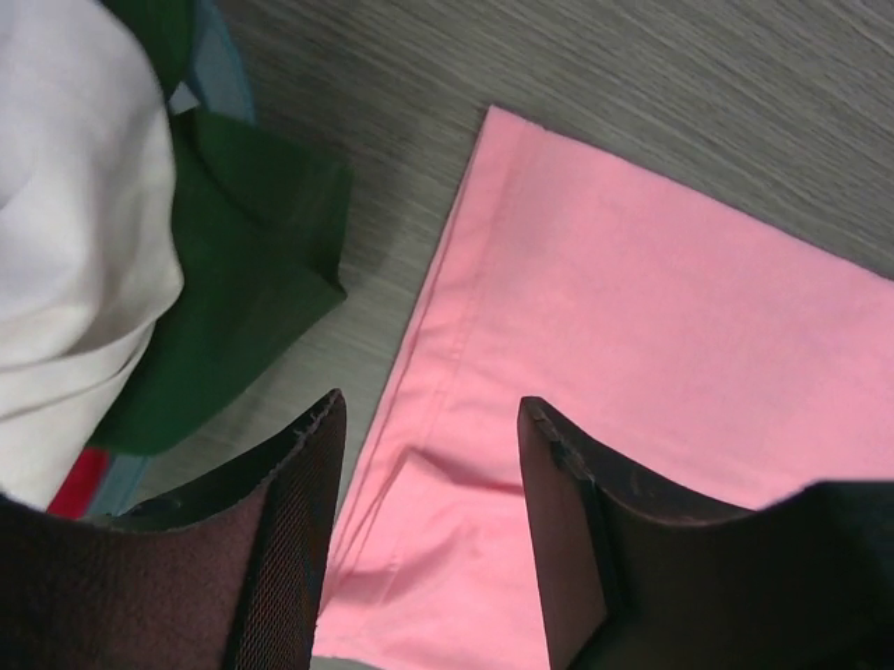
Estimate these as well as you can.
(1) How far ahead of the fingertips, in the direction they point, is the white cloth at pixel (91, 275)?
Solution: 0.018 m.
(2) How far ahead, along the approach direction, is the pink cloth at pixel (721, 349) from the gripper fingers?
A) 0.079 m
B) 0.167 m
C) 0.038 m
D) 0.351 m
Solution: A
(3) Left of the end effector or right of it, where's the pink cloth at pixel (721, 349)?
A) right
B) left
Solution: A
(4) What lateral offset separates the white cloth at pixel (91, 275) from the gripper's fingertips?
A) right 0.086 m
B) left 0.086 m
Solution: B
